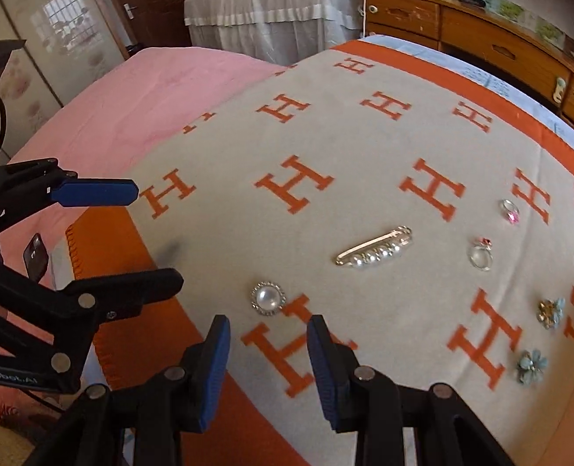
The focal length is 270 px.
Question: Which is at less depth: the spot at 416,100 or the spot at 475,245?
Answer: the spot at 475,245

Question: Could you estimate how far the spot at 117,217 is from the camera?
Answer: 21.8 centimetres

Question: Depth of the spot at 194,404 from the viewer?
Answer: 6.5 centimetres

Question: Give me the range from the camera to the spot at 386,396.
Answer: 6.5 centimetres

